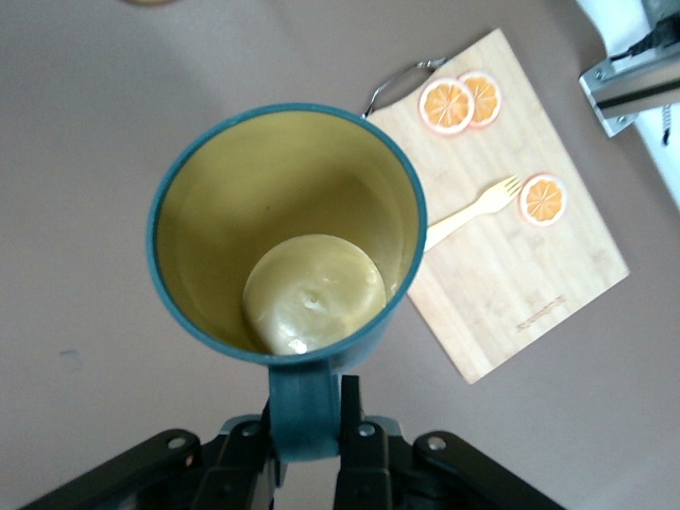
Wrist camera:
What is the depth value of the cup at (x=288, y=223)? ~17.2 cm.
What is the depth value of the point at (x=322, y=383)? ~11.3 cm.
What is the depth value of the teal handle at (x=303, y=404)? ~11.2 cm.
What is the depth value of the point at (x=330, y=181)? ~14.9 cm.
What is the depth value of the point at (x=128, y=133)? ~42.7 cm.
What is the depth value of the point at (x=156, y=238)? ~11.4 cm.
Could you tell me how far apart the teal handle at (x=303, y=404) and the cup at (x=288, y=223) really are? ~8.2 cm.
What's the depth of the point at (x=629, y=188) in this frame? ~49.7 cm.
